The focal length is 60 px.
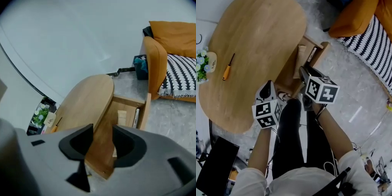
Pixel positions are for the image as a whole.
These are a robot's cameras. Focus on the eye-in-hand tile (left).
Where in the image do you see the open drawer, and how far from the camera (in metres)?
(144,113), 0.169 metres

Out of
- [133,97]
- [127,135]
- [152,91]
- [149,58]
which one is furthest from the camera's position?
[133,97]

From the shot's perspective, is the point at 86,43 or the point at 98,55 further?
the point at 98,55

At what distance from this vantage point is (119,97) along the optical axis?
274 millimetres

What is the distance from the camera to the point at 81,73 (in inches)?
31.04

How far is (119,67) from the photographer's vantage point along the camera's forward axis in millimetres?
993

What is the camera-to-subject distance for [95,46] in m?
0.790

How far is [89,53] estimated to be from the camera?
0.818 m

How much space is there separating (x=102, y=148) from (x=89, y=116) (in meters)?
0.168

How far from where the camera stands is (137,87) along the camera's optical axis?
2.296 feet

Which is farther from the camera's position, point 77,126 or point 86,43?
point 86,43

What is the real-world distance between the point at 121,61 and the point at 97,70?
0.468 m

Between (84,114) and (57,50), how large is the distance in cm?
81.0

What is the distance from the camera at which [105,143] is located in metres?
0.234

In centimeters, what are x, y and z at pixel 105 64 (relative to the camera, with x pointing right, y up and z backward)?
(13.4, 66.1, -103.6)

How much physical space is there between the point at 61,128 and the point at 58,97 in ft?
1.470

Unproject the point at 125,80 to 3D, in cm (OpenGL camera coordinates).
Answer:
(47.7, 30.7, -90.7)

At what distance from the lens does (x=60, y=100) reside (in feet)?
2.125
